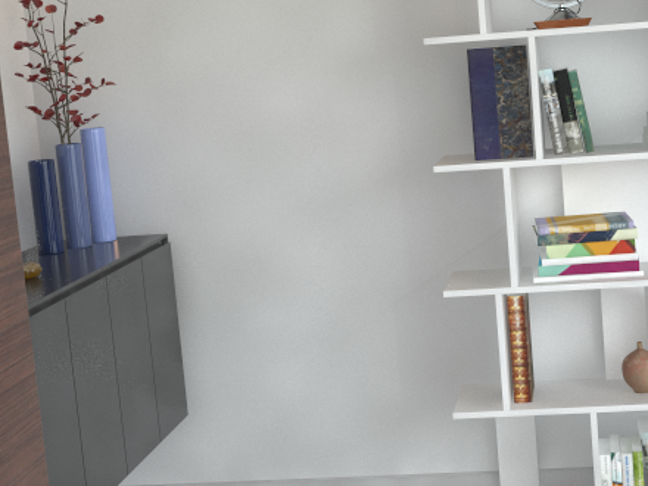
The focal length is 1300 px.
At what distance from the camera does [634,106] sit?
12.5ft

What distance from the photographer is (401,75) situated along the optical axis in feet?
12.9

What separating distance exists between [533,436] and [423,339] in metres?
0.45

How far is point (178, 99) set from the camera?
407 centimetres

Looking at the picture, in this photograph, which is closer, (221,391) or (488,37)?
(488,37)

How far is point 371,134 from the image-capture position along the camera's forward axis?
3971 millimetres

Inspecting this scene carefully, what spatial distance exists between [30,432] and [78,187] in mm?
1128

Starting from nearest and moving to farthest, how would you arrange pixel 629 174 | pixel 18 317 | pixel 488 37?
pixel 18 317
pixel 488 37
pixel 629 174

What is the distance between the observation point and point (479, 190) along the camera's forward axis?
394cm

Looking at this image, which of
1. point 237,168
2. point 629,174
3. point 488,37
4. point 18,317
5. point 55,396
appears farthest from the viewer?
point 237,168

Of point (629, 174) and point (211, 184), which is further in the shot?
point (211, 184)

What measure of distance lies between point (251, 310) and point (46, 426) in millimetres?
1084

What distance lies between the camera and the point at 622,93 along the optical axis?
12.5 ft

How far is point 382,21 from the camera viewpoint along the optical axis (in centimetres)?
391

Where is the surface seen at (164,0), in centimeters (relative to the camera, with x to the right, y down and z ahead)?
(-49, -74, 403)

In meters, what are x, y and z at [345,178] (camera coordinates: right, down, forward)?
(0.07, -0.20, 4.01)

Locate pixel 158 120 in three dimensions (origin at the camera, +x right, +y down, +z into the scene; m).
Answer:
(-0.51, -0.38, 4.10)

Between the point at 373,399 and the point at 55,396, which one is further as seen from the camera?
the point at 373,399

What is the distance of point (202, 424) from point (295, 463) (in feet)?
1.05

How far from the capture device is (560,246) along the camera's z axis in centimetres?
365

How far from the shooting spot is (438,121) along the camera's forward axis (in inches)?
155

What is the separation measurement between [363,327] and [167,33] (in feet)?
3.58

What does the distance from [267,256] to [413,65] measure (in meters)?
0.75
